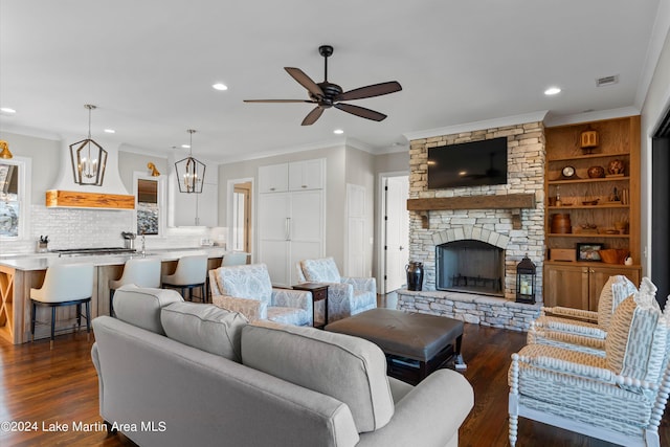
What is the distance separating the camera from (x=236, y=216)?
899cm

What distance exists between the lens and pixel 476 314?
506 centimetres

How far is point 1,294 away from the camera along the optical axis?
171 inches

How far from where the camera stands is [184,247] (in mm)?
7949

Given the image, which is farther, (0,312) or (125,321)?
(0,312)

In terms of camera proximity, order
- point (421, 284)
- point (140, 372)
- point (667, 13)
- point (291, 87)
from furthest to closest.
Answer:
1. point (421, 284)
2. point (291, 87)
3. point (667, 13)
4. point (140, 372)

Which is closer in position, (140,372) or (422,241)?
(140,372)

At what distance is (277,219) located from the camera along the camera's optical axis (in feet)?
23.8

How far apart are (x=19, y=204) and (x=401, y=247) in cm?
655

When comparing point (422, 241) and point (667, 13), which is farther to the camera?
point (422, 241)

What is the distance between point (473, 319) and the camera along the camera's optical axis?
16.6 feet

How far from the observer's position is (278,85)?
155 inches

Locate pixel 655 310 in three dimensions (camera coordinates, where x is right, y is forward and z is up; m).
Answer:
(1.59, 1.87, -0.43)

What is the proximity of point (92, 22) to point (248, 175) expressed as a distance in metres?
5.01

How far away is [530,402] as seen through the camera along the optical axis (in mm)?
2281

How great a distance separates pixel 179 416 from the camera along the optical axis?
5.45 feet

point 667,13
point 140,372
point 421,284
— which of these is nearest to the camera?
point 140,372

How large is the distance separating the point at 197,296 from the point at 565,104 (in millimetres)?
5970

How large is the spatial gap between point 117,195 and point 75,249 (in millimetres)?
1132

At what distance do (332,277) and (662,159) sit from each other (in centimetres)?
364

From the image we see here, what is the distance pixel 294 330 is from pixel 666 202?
13.0 feet

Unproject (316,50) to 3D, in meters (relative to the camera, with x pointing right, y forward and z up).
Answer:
(-0.15, 3.20, 1.46)

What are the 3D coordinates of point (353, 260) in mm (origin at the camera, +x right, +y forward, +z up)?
(317, 6543, -634)
